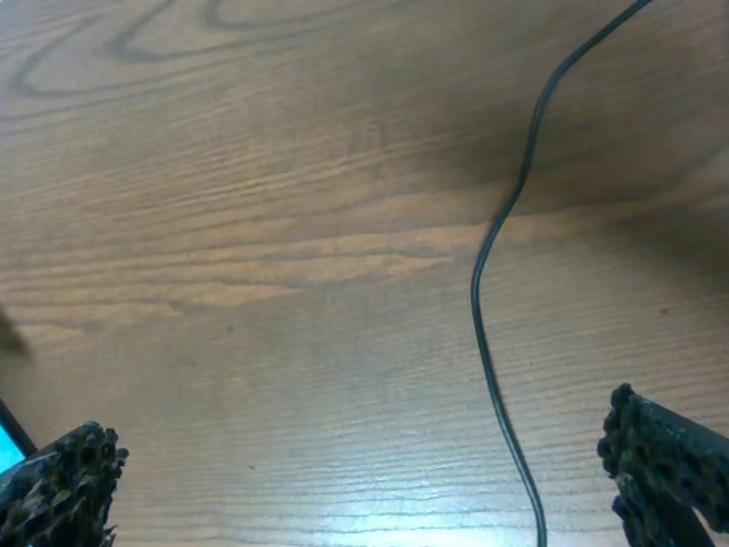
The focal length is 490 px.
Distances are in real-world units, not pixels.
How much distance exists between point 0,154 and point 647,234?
0.526m

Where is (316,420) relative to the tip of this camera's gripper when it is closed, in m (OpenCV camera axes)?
(-0.027, 0.062, 0.229)

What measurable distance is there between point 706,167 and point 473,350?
175 millimetres

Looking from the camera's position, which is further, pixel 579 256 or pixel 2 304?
pixel 2 304

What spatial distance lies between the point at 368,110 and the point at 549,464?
0.259 metres

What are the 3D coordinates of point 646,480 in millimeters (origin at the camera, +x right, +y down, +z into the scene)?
(47, 35, 84)

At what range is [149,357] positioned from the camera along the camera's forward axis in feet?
1.181

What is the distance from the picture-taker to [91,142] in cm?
41.0

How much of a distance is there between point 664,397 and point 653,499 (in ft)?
0.771

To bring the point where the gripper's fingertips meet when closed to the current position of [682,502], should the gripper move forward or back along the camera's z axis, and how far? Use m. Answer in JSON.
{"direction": "back", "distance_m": 0.018}

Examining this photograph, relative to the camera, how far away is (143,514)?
339 millimetres

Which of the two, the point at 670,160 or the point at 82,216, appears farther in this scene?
the point at 82,216

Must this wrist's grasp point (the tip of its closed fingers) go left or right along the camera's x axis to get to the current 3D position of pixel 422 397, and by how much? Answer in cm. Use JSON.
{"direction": "right", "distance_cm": 4.1}

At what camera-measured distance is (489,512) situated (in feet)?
0.958

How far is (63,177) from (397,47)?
0.300 meters

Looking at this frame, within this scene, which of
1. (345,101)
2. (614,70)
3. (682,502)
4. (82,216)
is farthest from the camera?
(82,216)

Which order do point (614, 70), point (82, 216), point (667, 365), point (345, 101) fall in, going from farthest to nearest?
1. point (82, 216)
2. point (345, 101)
3. point (614, 70)
4. point (667, 365)

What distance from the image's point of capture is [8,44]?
45.5 cm

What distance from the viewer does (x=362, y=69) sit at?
0.363 metres

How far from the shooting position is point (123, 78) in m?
0.414

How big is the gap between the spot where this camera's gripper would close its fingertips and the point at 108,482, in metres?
0.045

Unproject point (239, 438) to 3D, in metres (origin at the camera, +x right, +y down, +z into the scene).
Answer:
(-0.086, 0.113, 0.334)

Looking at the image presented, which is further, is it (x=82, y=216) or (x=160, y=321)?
(x=82, y=216)

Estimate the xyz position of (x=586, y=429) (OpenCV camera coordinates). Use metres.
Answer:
(0.127, 0.089, 0.289)

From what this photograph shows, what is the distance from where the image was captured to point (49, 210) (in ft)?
1.334

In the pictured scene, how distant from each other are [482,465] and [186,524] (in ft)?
0.668

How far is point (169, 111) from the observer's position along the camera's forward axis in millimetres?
397
